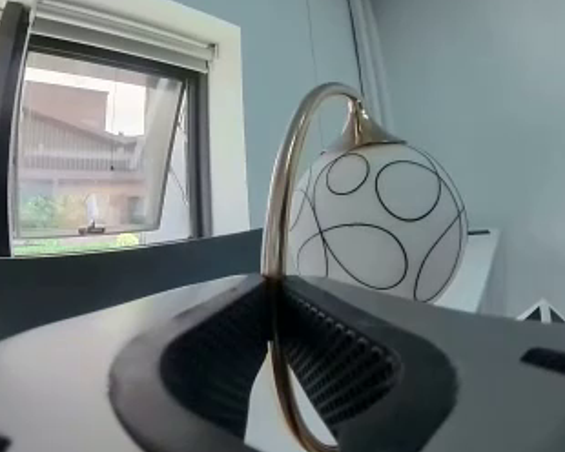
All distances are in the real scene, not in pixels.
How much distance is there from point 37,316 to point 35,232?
1.411 ft

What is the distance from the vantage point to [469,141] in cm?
153.7

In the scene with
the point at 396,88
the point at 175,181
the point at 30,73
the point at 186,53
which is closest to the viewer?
the point at 30,73

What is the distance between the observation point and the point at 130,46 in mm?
733

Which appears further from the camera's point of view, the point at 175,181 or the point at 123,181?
the point at 175,181

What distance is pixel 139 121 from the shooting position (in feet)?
3.061

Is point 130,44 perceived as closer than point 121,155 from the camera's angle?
Yes

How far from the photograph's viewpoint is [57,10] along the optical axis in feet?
1.690

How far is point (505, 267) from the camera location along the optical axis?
5.098 ft

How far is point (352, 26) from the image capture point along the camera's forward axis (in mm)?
1557

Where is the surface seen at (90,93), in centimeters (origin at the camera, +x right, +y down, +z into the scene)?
(-69.4, -43.2, 77.2)

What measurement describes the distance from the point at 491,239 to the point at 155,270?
161.7cm

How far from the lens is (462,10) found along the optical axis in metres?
1.299

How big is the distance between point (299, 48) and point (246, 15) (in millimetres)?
346

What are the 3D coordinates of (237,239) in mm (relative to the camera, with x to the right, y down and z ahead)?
(-131, 43, 827)

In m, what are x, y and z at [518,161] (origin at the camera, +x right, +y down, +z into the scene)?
(1.464, -0.303, 1.392)

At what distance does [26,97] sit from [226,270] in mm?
859

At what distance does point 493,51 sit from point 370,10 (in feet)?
3.117

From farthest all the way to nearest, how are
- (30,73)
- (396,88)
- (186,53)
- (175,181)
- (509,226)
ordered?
1. (396,88)
2. (509,226)
3. (175,181)
4. (186,53)
5. (30,73)

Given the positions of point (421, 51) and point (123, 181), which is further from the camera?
point (421, 51)

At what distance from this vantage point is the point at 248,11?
86.8cm

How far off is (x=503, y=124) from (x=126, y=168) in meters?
2.071

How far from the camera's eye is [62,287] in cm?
50.9
